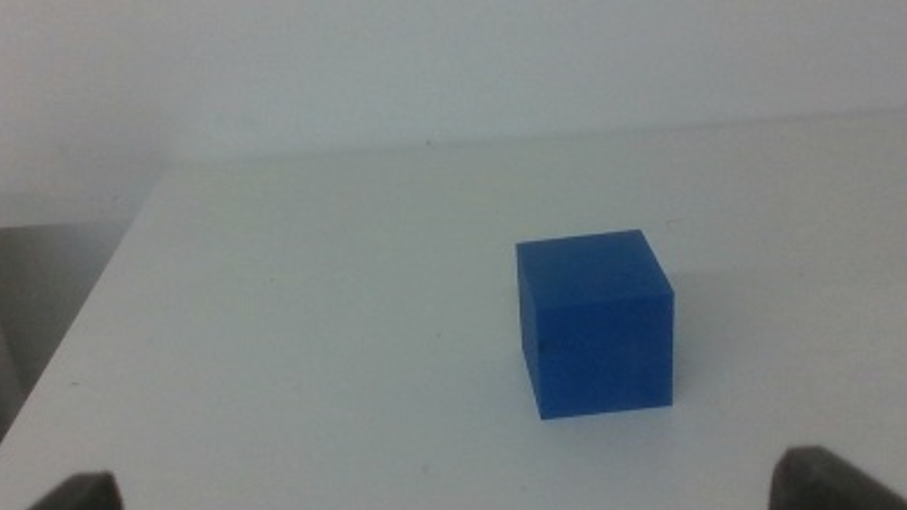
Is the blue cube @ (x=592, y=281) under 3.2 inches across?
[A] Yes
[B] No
[A] Yes
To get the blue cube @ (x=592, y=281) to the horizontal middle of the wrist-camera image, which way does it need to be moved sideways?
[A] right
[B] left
[B] left
